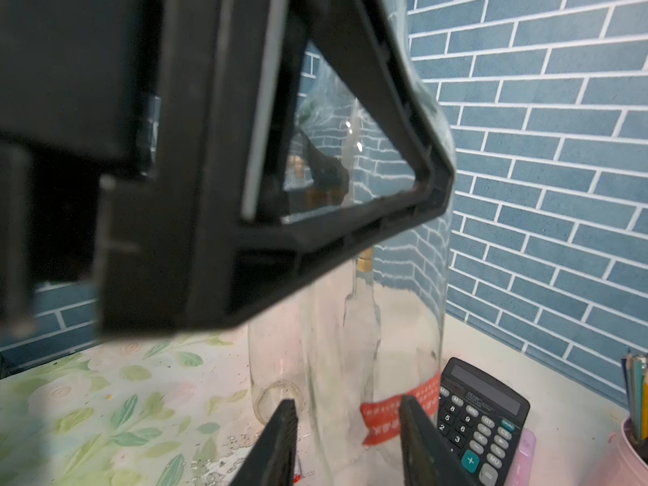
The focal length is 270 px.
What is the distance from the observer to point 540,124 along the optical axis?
47.1 centimetres

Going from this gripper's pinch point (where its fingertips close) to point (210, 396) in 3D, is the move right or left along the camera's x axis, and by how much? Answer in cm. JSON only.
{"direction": "left", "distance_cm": 17.4}

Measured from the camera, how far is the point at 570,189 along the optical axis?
45.2 cm

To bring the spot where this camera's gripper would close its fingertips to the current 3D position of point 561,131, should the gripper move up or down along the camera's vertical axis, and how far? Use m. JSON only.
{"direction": "up", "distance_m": 0.233}

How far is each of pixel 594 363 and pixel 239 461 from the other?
2.014 ft

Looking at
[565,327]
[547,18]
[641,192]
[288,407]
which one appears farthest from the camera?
[565,327]

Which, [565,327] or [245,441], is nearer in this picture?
[245,441]

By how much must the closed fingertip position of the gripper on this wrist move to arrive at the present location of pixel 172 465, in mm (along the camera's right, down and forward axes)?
(-186, 193, 234)

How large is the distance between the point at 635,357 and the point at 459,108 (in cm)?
48.9

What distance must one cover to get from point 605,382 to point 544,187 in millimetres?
347

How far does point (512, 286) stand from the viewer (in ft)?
1.793

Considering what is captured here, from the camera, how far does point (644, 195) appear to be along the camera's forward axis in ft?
1.272

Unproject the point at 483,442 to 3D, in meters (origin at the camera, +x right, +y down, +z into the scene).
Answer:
(0.212, 0.247, 0.341)

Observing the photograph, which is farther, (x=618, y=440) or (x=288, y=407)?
(x=618, y=440)

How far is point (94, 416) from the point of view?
0.377 metres

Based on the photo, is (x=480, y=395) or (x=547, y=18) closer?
(x=480, y=395)

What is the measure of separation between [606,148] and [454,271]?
0.335m

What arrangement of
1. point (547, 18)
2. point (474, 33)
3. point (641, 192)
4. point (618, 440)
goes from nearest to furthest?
point (618, 440)
point (641, 192)
point (547, 18)
point (474, 33)

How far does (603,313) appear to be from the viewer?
0.443 meters

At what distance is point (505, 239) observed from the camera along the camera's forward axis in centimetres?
54.1

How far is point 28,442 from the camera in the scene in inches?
13.63

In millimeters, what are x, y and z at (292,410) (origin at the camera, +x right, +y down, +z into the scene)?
(-10, 50, 86)

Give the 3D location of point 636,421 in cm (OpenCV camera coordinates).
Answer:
(32.5, 17.3, 25.6)

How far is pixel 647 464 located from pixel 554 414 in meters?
0.191

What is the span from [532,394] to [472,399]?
0.481 feet

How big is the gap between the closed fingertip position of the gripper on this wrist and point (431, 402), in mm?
49

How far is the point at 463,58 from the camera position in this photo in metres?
0.547
